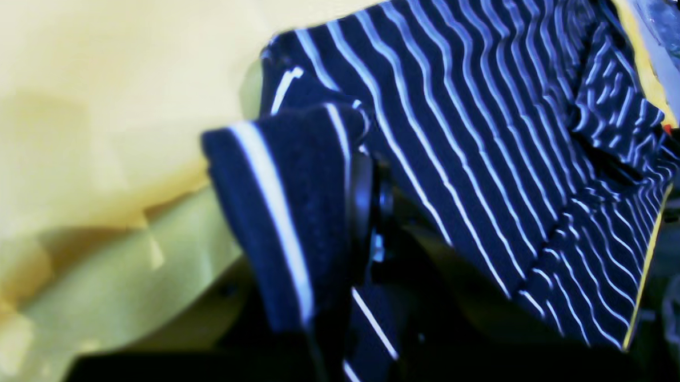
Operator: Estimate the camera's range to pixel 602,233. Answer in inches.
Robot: 12.7 in
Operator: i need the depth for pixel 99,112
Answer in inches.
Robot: 4.6 in
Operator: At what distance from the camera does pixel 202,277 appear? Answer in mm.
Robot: 125 mm
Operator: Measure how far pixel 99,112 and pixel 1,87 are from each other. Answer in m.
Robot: 0.028 m
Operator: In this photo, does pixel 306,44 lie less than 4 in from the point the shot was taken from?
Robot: nope
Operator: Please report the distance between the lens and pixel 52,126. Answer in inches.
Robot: 4.3 in
